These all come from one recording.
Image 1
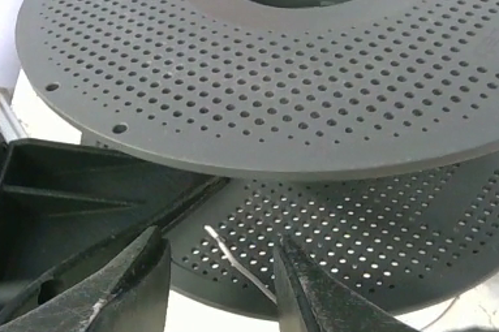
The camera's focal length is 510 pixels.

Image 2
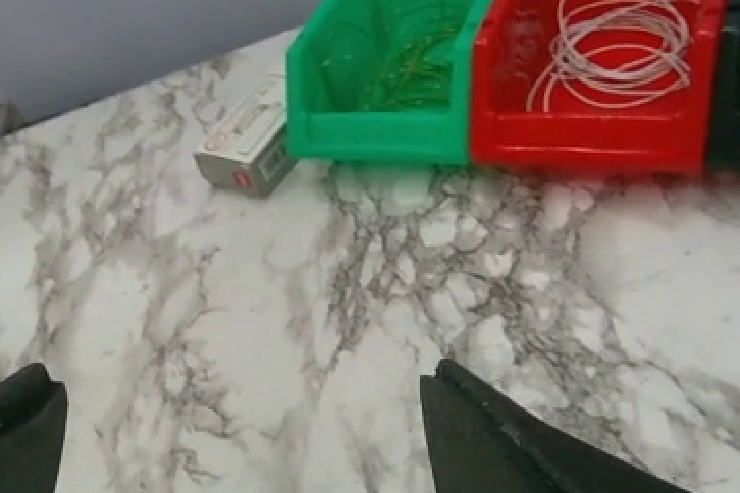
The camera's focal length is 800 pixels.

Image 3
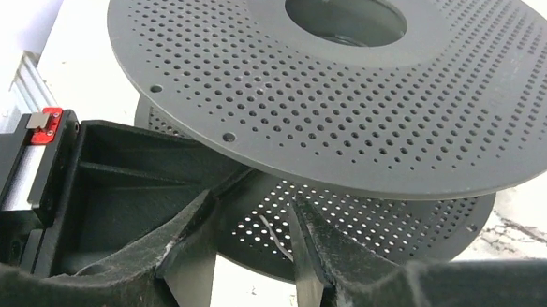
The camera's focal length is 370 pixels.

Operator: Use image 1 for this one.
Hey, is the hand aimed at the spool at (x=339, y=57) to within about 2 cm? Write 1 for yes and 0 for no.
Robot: 0
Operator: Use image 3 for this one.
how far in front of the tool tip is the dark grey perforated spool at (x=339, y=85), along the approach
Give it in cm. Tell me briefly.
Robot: 1.5 cm or so.
